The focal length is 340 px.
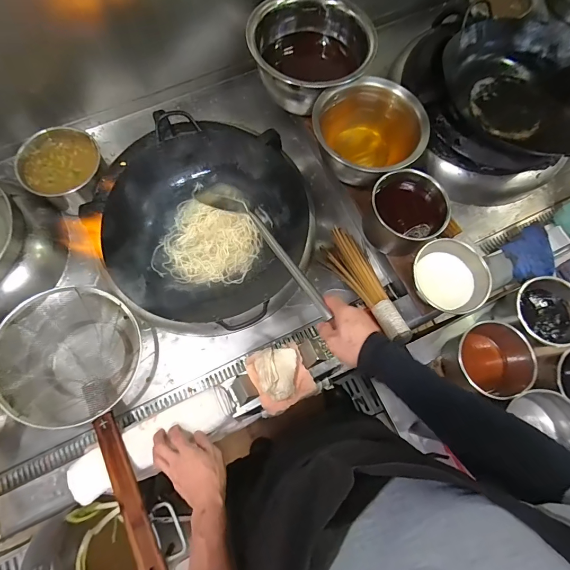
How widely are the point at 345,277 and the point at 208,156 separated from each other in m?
0.432

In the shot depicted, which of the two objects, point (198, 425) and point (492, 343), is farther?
point (492, 343)

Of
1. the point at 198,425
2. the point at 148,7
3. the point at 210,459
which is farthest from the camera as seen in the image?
the point at 148,7

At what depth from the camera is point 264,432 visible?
1383 millimetres

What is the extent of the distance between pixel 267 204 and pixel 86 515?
2.895 ft

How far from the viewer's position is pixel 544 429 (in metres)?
0.682

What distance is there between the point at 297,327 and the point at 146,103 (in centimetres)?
81.2

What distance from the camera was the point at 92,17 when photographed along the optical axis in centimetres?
90.6

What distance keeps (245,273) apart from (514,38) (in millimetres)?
913

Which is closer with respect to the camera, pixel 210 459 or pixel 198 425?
pixel 210 459

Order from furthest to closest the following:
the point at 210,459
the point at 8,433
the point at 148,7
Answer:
the point at 148,7
the point at 8,433
the point at 210,459

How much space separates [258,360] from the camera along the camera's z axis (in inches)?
27.56

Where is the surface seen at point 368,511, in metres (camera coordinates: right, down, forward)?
(0.079, 0.212, 0.317)

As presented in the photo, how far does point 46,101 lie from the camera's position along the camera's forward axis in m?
0.949

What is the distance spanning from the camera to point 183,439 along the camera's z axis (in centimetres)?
62.1

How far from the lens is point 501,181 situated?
87.9cm

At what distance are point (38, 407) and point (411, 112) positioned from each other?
1095 mm

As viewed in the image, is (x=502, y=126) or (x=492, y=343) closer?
(x=492, y=343)

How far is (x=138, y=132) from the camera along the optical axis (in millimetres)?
1001

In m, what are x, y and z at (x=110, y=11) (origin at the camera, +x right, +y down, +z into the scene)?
(-0.467, -0.734, 0.909)

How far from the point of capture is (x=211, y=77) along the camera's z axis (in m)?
1.034

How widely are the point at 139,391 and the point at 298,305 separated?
1.369 ft

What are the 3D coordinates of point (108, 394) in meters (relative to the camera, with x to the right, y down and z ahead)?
(-0.384, 0.238, 0.736)
